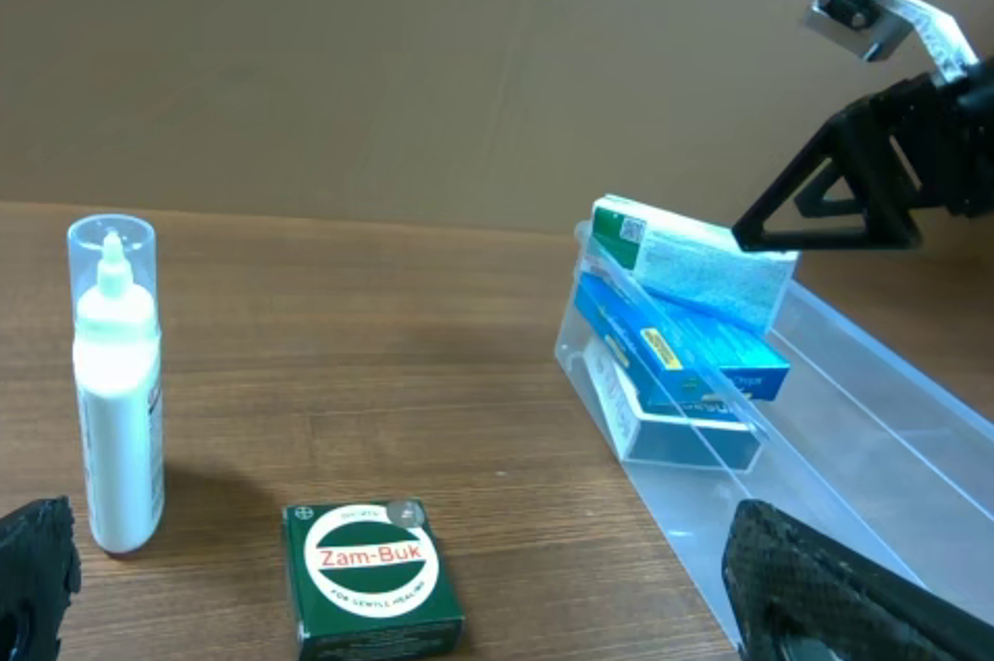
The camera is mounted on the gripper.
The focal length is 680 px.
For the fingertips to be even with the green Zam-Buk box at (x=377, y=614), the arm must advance 10.6 centimetres.
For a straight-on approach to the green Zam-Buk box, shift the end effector 1.0 centimetres left and 15.0 centimetres down.
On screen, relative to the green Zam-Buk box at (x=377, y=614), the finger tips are higher.
